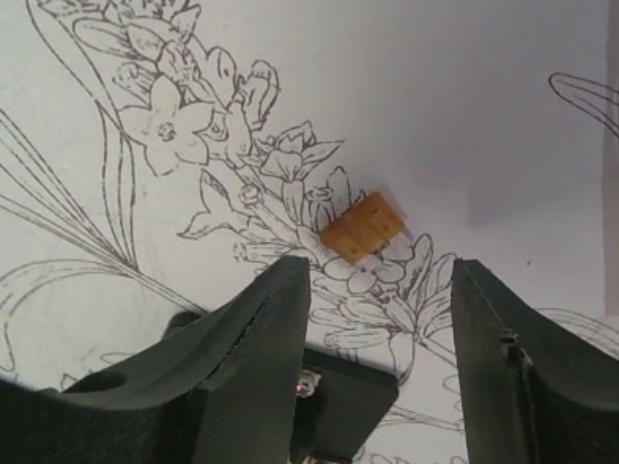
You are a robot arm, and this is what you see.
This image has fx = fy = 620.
(1) How far back from the lens is the point at x=33, y=287? In centimeters, please.
Solution: approx. 17 centimeters
(2) Quick one: depth of the point at x=249, y=2? In centimeters, please.
Solution: approx. 13 centimeters
(3) For my depth test, please say which of the point at x=241, y=460 and the point at x=479, y=110 is the farther object.
Solution: the point at x=479, y=110
